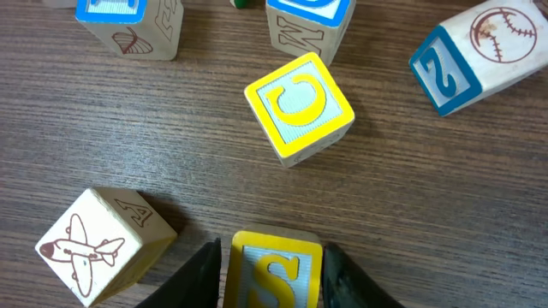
[request] How far into the scene is the point at 321,49, counting from the camera?
[reply] I'd estimate 4.6 inches.
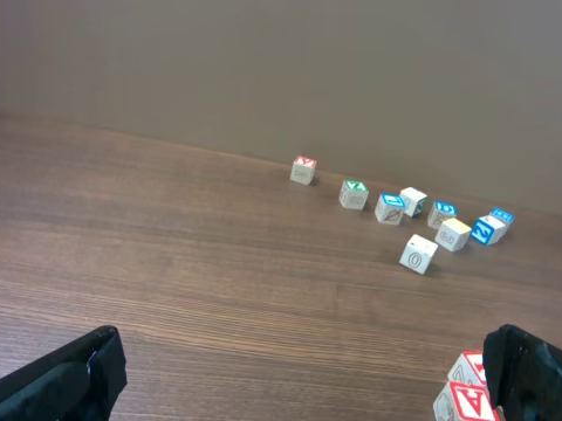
[request] How far into the scene is the point at 344,193, counting from the camera?
[reply] I'd estimate 20.9 inches.
